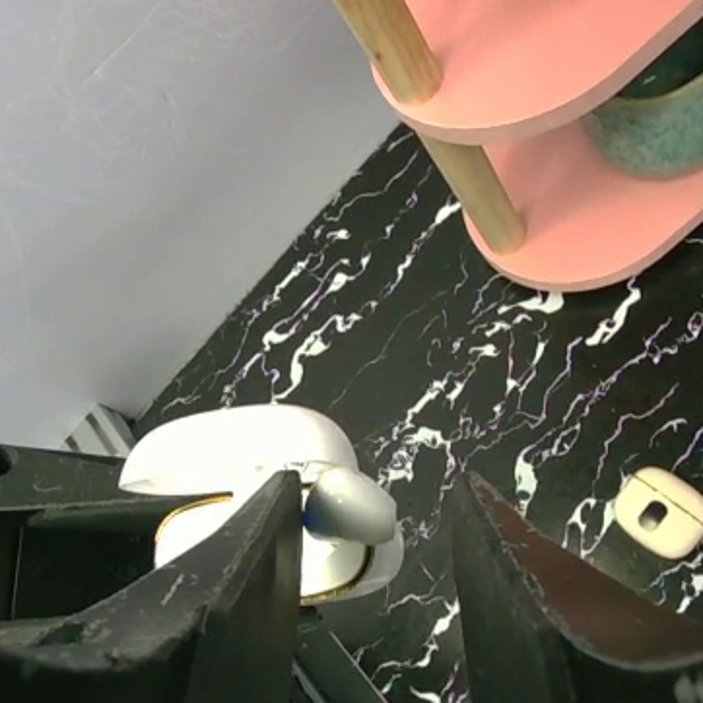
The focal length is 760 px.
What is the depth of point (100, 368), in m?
0.71
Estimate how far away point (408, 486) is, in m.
0.56
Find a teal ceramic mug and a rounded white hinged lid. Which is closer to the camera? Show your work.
Teal ceramic mug: pixel (676, 117), depth ≈ 45.9 cm
Rounded white hinged lid: pixel (210, 451), depth ≈ 15.7 cm
Depths: 15.7 < 45.9
Closer: rounded white hinged lid
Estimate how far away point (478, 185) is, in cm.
49.1
